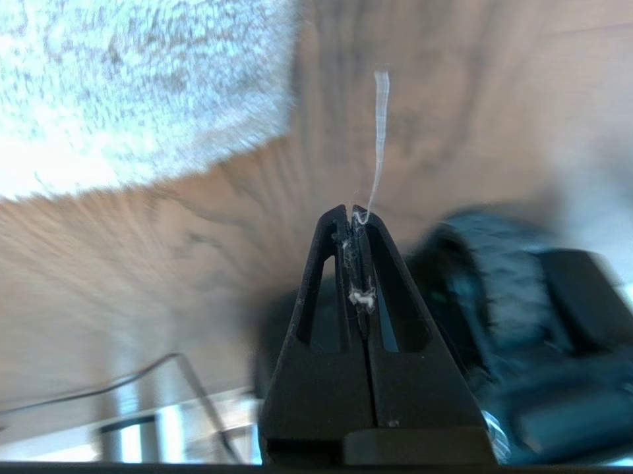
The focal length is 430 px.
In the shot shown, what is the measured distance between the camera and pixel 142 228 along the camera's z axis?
1.123 feet

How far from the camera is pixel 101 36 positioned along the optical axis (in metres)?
0.171

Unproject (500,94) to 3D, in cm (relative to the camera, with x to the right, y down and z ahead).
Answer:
(13.5, -10.5, 31.5)

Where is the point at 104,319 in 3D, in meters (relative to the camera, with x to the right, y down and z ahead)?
(-0.251, 0.098, 0.496)

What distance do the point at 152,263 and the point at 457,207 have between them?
32.5 cm

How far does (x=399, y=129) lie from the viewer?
12.56 inches

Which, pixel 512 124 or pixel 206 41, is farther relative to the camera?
pixel 512 124

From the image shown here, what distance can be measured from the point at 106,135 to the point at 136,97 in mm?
32

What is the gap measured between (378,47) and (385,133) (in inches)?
3.30

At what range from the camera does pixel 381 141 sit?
328 millimetres

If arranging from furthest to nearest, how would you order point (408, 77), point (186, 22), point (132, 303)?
point (132, 303) > point (408, 77) > point (186, 22)

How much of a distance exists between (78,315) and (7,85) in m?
0.350

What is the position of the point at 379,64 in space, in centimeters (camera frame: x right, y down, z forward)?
(3.7, -10.3, 25.4)

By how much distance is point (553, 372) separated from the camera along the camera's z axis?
349mm

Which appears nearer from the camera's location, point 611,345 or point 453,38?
point 453,38

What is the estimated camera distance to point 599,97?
1.161 feet

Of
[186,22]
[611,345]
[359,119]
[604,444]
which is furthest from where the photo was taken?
[611,345]

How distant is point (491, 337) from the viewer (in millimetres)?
368

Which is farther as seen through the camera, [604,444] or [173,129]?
[604,444]

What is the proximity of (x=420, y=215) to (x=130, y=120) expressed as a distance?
1.078ft

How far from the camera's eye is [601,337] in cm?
36.8

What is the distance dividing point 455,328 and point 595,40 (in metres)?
0.249

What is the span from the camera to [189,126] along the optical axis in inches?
9.27
